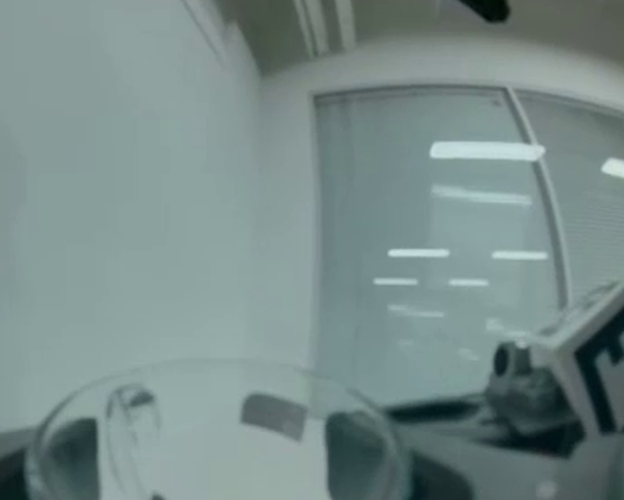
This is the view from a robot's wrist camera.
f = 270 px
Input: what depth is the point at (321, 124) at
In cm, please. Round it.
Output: 140
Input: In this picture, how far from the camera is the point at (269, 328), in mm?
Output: 1053
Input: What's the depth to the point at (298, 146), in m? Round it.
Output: 1.34
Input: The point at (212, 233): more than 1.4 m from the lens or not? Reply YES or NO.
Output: NO
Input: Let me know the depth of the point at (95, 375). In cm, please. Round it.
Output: 33
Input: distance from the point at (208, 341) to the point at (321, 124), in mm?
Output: 1197
